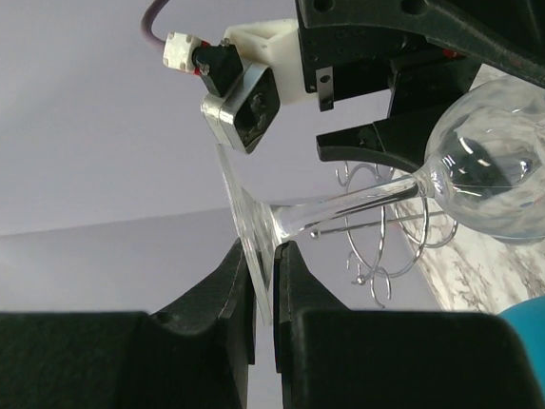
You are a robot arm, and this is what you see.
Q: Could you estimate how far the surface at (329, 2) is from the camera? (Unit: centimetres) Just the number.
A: 14.2
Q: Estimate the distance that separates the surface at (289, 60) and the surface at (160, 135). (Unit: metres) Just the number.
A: 0.542
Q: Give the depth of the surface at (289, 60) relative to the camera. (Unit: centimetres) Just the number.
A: 20.2
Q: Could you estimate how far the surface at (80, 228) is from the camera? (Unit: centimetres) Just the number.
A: 82.9
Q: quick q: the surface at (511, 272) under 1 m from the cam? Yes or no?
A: yes
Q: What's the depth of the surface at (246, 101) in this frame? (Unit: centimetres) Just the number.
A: 19.7
